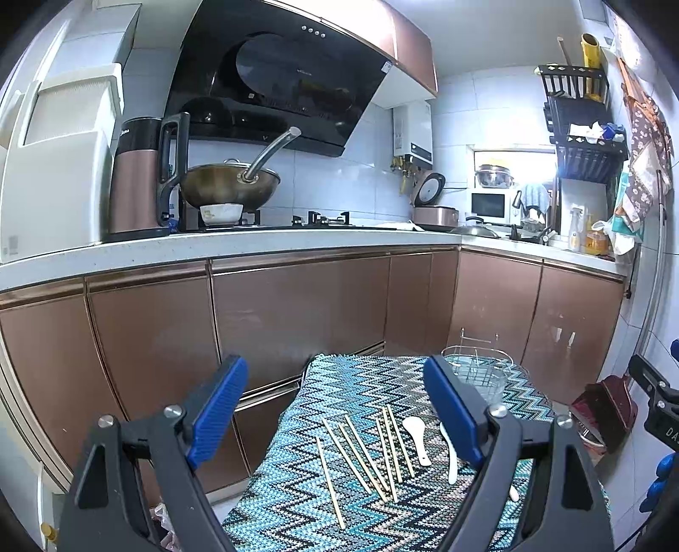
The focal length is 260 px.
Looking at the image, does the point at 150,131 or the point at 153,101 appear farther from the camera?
the point at 153,101

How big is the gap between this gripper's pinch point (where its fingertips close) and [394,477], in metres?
0.34

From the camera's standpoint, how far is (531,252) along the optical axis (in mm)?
947

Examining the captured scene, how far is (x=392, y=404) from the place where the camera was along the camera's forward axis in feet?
1.67

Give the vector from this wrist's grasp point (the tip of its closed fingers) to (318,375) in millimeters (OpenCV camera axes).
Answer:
(-45, 187, 488)

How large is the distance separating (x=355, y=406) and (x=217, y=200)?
632mm

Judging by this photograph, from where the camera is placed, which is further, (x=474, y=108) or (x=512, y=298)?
(x=474, y=108)

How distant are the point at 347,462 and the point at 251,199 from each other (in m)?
0.70

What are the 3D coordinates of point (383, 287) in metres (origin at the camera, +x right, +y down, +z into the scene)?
(0.155, 0.005, 0.851)

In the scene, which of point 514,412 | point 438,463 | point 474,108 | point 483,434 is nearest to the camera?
point 483,434

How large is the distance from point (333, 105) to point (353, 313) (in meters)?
0.91

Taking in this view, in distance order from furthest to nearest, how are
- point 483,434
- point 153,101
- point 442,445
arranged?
point 153,101 > point 442,445 > point 483,434

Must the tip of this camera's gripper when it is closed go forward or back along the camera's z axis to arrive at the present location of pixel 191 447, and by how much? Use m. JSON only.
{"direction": "back", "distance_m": 0.065}

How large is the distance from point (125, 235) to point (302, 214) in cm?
94.4

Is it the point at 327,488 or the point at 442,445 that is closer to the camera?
the point at 327,488

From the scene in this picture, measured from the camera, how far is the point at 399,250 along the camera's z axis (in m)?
0.88

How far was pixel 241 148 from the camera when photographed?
972mm

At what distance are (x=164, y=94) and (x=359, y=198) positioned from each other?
46.87 inches

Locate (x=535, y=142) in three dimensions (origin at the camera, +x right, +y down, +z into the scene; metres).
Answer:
(1.364, -0.977, 1.182)

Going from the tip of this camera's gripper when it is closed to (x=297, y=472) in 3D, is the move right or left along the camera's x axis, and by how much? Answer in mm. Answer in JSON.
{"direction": "left", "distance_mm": 61}

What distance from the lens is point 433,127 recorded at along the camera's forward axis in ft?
5.63

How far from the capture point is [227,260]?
49.3cm

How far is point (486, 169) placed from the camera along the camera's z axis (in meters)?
1.46

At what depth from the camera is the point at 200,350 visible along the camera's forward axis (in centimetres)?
48.4

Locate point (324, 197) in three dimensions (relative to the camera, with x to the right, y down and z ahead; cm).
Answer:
(-6.0, -46.5, 132.1)

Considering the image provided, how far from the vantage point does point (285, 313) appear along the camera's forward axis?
0.62m

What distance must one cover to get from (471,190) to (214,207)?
1.72 metres
